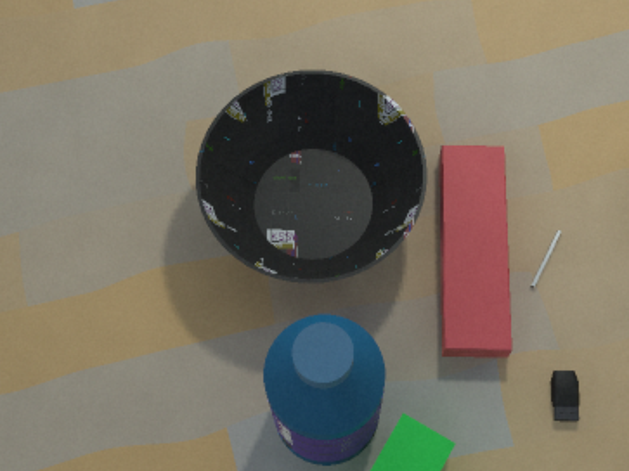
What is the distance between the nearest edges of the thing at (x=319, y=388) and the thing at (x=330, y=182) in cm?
3.3 cm
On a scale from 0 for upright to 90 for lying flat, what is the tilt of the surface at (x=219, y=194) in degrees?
29°
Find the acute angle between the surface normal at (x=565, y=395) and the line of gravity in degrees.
3°
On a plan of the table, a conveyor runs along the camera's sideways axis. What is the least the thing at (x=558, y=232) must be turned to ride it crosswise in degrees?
32°
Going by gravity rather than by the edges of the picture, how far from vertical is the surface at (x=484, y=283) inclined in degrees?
90°
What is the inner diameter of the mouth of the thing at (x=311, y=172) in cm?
13.6 cm
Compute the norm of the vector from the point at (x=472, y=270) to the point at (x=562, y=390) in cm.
9.0 cm
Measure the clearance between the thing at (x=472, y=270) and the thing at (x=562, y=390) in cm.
2.8 cm
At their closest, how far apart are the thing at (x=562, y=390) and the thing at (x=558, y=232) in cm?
5.4 cm
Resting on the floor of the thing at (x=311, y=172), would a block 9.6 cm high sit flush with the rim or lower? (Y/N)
N
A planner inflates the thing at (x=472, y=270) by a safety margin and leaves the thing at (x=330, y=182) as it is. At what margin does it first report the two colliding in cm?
2.6 cm
